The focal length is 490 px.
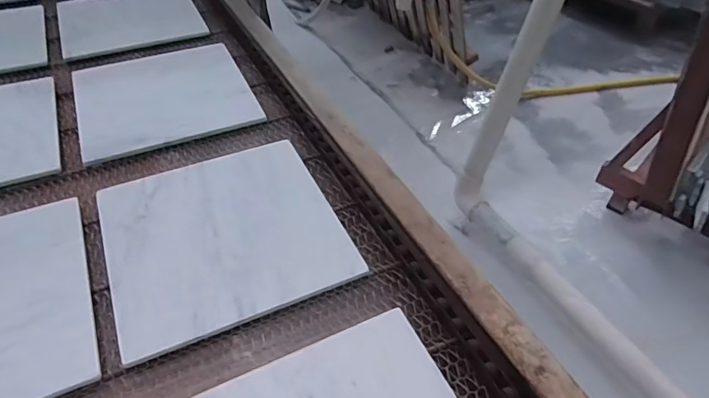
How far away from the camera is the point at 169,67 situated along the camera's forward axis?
95.0 cm

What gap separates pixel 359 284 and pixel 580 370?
3.065 feet

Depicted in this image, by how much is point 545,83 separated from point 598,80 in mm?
265

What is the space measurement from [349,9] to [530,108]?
1.244 m

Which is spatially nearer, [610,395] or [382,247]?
[382,247]

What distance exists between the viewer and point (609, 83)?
223.5cm

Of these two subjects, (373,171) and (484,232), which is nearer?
(373,171)

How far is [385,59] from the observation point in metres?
2.418

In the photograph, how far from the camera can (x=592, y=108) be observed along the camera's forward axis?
2.117m

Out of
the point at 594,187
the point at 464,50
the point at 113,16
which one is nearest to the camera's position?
the point at 113,16

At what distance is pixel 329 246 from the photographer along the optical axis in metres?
0.644

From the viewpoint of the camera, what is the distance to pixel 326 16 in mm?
2645

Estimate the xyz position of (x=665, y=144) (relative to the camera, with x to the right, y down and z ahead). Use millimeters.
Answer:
(913, -160, 1425)

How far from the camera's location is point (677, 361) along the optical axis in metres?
1.539

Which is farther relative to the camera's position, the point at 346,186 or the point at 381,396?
the point at 346,186

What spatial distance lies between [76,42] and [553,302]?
1330 millimetres

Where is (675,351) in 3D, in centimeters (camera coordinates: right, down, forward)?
(101.6, 48.2, 153.7)

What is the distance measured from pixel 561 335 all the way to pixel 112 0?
1.426m

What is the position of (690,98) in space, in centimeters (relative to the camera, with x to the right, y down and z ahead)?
(91.7, -27.5, 132.7)

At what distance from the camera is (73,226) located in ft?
2.174

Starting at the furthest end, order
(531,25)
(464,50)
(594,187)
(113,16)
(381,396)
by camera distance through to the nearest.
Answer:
(464,50) > (594,187) > (531,25) > (113,16) > (381,396)

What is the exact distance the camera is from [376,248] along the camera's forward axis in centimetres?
66.5

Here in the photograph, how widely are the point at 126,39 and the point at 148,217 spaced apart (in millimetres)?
569
